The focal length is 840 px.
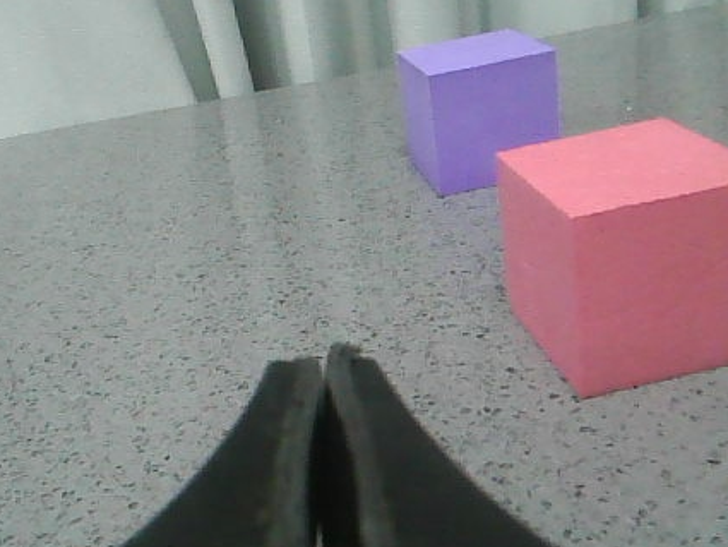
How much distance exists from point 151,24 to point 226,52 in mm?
58

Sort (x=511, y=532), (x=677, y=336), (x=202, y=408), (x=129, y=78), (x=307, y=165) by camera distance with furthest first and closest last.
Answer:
(x=129, y=78) > (x=307, y=165) > (x=202, y=408) > (x=677, y=336) > (x=511, y=532)

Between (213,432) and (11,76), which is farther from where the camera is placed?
(11,76)

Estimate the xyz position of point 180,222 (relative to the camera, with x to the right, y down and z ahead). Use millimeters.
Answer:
(-92, -26, 417)

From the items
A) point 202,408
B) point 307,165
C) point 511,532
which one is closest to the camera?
point 511,532

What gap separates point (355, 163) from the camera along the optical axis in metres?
0.458

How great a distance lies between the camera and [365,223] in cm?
38.3

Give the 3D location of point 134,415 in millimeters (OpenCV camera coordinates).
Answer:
(-75, 46, 274)

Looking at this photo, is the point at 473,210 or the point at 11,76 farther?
the point at 11,76

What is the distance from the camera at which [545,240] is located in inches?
9.82

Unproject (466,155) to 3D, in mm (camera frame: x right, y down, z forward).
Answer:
(48, -55, 392)

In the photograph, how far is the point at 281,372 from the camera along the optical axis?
0.352 feet

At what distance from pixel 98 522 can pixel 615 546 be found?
0.134 m

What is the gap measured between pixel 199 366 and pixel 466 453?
0.105m

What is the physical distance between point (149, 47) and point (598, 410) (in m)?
0.470

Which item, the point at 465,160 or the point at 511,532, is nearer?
the point at 511,532

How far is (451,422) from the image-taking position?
0.250m

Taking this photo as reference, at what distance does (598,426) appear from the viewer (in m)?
0.240

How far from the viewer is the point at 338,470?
0.314ft

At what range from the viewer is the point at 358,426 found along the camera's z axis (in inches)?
3.68

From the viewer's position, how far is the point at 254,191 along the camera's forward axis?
0.442 m

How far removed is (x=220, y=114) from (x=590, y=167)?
386 millimetres

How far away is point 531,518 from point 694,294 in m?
0.080
